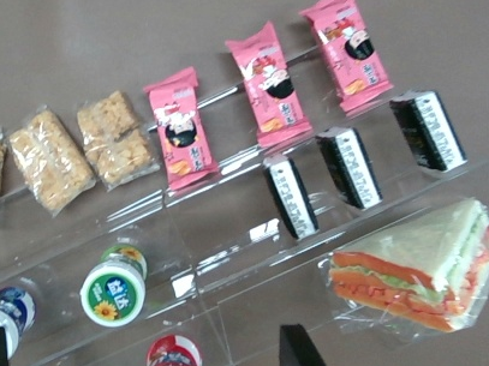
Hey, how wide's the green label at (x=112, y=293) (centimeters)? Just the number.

4.2

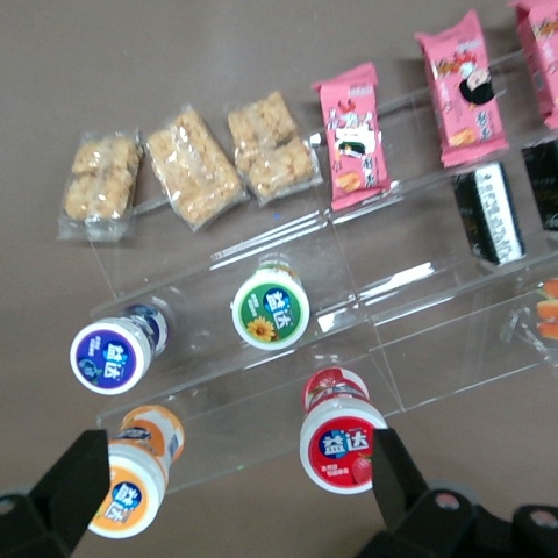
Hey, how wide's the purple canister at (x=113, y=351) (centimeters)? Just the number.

5.1

